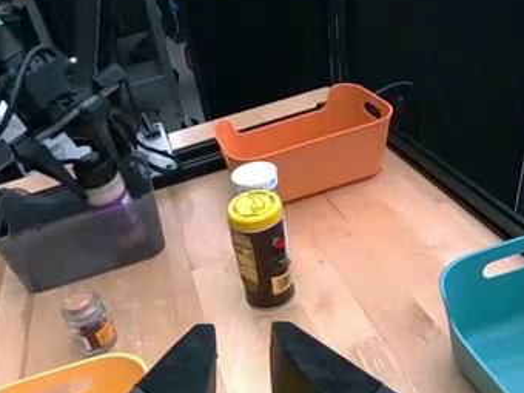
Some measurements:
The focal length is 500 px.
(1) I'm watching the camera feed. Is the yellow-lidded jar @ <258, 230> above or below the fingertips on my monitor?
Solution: The yellow-lidded jar @ <258, 230> appears above the fingertips in the shot.
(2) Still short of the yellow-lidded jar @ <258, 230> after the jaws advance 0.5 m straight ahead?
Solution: No.
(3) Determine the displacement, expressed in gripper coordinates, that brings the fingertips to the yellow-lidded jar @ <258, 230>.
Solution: In gripper coordinates, the offset from the fingertips to the yellow-lidded jar @ <258, 230> is 0.043 m to the right, 0.074 m down and 0.314 m forward.
